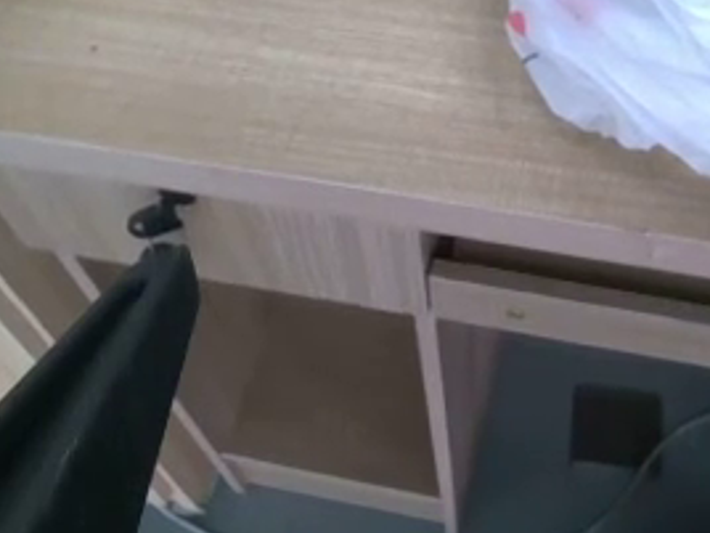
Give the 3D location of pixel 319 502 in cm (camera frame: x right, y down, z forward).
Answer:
(-4.4, 29.9, 109.3)

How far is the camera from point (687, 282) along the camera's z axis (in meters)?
0.50

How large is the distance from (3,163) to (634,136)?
0.37 metres

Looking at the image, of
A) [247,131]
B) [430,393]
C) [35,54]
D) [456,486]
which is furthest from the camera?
[456,486]

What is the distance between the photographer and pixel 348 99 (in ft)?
1.57

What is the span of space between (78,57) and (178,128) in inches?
3.49

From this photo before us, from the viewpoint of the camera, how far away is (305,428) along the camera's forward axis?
3.337 feet

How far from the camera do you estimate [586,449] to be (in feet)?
3.56

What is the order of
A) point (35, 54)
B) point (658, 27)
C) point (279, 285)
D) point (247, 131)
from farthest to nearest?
1. point (279, 285)
2. point (35, 54)
3. point (247, 131)
4. point (658, 27)

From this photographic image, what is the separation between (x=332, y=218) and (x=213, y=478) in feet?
2.26

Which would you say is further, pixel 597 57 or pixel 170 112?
pixel 170 112

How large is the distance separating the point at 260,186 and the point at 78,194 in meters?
0.14

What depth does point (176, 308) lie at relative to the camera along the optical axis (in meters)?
0.12

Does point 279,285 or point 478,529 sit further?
point 478,529

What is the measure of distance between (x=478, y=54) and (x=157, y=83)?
7.07 inches

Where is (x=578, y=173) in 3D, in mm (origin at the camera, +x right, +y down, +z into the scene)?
(115, -47, 436)

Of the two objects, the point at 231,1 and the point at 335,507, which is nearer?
the point at 231,1

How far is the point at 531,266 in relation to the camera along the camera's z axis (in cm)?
52.9

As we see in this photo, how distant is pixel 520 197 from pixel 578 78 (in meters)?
0.07

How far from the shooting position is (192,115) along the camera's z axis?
48.4 cm

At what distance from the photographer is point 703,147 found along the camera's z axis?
39.3 centimetres

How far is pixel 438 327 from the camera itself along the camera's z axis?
0.62 metres

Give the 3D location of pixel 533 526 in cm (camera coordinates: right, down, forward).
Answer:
(22.1, 32.2, 104.0)
